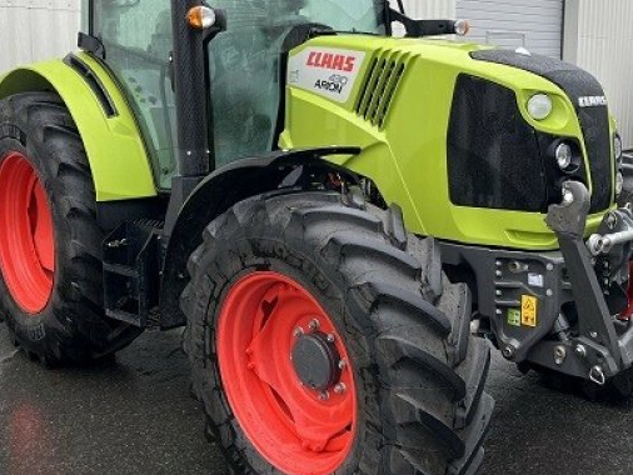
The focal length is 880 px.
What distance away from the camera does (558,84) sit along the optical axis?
122 inches

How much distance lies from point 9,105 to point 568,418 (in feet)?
10.2

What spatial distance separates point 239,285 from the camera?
3.02 m

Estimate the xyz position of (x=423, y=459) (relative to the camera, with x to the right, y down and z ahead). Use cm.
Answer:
(31, 64, 258)

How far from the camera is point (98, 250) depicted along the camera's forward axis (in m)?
4.07

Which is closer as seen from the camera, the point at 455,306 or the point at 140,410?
the point at 455,306

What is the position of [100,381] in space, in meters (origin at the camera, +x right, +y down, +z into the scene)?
(-1.07, 0.72, 4.38)

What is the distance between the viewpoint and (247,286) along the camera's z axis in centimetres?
304

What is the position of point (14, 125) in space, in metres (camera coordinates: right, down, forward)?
(-1.51, -0.56, 4.34)

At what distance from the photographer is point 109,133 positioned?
4.02 meters

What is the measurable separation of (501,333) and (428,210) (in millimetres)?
501

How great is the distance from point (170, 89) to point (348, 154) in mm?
991

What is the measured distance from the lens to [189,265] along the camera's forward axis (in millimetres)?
3152

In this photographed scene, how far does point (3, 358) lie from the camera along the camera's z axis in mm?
4747

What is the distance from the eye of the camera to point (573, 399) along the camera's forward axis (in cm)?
420

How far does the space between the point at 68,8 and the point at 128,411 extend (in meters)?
3.39

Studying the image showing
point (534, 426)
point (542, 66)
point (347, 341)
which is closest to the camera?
point (347, 341)

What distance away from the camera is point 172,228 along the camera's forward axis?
3458 millimetres

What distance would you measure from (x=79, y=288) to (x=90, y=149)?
0.65 metres

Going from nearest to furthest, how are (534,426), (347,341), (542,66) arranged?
(347,341), (542,66), (534,426)

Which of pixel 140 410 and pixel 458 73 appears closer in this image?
pixel 458 73

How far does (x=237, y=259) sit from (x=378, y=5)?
175cm

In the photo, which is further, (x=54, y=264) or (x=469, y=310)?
(x=54, y=264)
